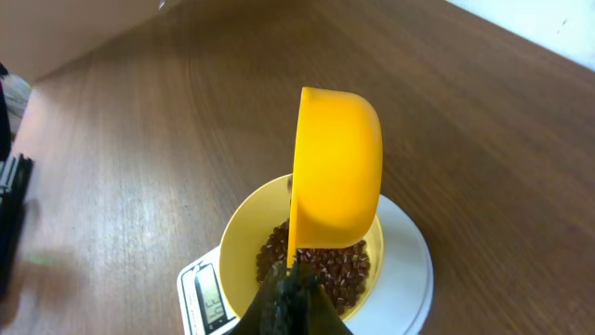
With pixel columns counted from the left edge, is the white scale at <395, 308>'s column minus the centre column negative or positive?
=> Positive
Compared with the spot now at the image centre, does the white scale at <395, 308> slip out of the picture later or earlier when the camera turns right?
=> Later
